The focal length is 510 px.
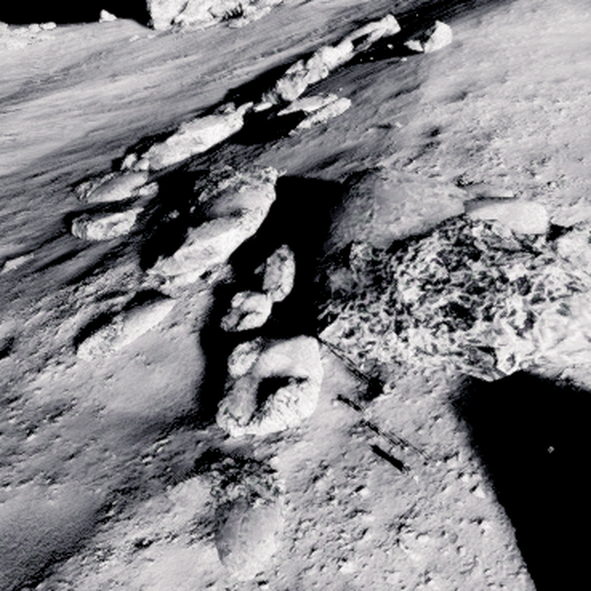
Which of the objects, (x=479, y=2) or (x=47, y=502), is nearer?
(x=47, y=502)

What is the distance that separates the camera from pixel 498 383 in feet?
13.4

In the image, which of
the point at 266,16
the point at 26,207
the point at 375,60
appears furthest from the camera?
the point at 266,16

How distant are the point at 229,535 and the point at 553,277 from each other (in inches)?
110

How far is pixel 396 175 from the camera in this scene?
5146 millimetres

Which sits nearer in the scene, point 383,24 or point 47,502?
point 47,502

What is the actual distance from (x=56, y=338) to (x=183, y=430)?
2.24m

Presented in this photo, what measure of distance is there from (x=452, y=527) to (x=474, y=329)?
1327 mm

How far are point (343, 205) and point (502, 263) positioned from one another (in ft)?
5.75

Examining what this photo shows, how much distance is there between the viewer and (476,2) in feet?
43.9

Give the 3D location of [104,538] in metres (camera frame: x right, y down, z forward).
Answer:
(-1.32, 1.68, 3.34)

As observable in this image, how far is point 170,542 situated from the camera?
328 centimetres

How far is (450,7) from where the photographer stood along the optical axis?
14091mm

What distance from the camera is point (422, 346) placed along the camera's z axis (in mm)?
3784

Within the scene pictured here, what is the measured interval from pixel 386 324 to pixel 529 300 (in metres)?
0.99

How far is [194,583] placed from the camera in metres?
3.04

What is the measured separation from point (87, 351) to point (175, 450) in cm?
176

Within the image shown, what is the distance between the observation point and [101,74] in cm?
2254

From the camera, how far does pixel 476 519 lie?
10.5 feet

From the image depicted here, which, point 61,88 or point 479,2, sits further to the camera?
point 61,88

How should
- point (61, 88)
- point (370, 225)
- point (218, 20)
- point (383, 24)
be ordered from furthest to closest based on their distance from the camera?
point (218, 20) → point (61, 88) → point (383, 24) → point (370, 225)

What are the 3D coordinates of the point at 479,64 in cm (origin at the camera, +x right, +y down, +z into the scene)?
(309, -385, 921)

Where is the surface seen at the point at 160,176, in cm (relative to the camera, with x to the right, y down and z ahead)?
(-242, -208, 927)
